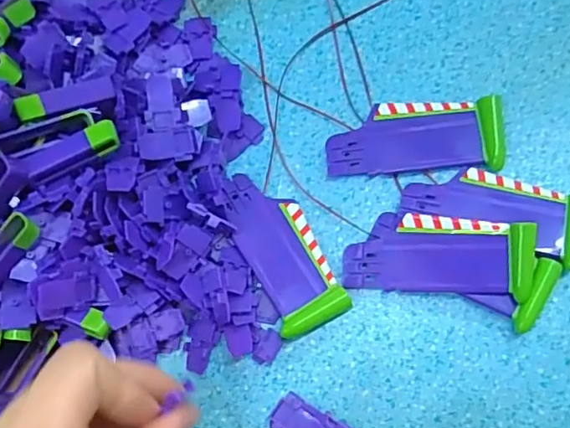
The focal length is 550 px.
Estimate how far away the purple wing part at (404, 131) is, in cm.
28.7
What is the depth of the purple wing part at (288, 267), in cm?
28.3
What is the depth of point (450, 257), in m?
0.27
